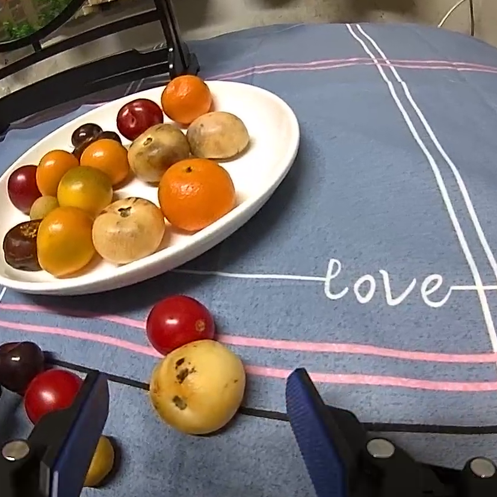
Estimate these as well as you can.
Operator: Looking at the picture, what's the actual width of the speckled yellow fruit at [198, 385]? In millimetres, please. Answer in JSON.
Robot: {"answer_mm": 34}
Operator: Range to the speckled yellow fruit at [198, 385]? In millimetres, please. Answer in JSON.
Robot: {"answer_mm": 127}
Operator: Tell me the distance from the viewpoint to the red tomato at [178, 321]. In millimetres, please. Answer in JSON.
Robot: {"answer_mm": 158}
